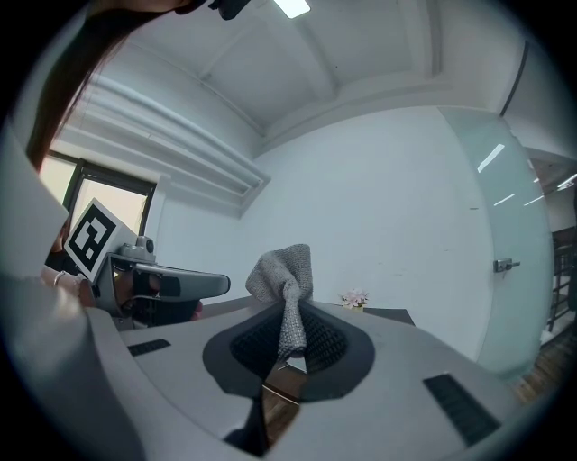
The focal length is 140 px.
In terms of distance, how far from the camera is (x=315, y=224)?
1209mm

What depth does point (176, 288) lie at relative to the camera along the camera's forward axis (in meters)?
0.101

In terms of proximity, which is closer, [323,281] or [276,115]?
[323,281]

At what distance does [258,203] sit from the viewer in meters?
1.699

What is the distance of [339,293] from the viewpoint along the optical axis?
986 millimetres

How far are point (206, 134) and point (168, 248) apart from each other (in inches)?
43.04

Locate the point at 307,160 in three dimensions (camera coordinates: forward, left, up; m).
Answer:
(1.391, -0.188, 0.787)

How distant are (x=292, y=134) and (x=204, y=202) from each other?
1.578 m

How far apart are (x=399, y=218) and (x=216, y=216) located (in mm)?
1854

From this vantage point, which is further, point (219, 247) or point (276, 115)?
point (276, 115)

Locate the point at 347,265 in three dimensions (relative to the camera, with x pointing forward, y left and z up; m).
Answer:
(1.001, -0.440, -0.254)

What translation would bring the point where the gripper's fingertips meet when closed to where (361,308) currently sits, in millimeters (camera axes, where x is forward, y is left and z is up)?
(587, -427, -395)

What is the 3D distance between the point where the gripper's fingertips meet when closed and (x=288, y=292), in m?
0.006

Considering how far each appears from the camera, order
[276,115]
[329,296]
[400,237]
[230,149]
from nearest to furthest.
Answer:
[400,237], [329,296], [230,149], [276,115]

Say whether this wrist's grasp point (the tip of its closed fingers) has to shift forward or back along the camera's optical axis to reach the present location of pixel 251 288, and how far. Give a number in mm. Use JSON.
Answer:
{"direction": "forward", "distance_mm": 26}

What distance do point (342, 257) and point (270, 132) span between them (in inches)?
93.35

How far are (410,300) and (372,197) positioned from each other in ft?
2.667

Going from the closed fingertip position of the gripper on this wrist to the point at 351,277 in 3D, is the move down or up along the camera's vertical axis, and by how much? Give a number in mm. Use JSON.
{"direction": "down", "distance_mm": 293}

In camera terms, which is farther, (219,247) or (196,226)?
(219,247)

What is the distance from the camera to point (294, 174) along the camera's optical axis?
4.783 feet

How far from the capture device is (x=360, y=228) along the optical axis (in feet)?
3.279

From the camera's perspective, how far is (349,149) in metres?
1.149

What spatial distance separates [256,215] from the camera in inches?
65.57

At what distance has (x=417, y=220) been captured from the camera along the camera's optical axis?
77.5 centimetres

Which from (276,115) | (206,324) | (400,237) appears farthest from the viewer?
(276,115)

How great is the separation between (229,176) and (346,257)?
5.134 feet

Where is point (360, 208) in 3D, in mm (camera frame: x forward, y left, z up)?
(1023, -558, 194)
